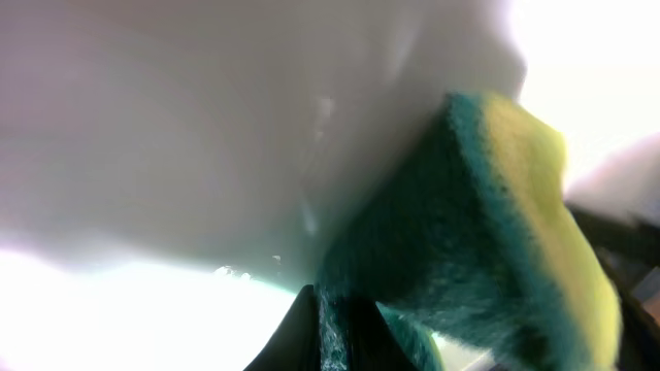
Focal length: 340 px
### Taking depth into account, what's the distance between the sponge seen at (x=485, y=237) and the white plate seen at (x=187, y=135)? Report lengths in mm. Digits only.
73

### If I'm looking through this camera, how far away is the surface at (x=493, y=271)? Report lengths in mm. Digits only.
86

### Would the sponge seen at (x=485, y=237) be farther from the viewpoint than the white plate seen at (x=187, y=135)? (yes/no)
Yes.

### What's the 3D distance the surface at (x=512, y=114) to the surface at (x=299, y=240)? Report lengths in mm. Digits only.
67

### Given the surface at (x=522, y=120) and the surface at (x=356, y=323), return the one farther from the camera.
surface at (x=522, y=120)

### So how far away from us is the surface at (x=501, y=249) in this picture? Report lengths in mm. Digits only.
84

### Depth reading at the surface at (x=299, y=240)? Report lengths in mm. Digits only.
91

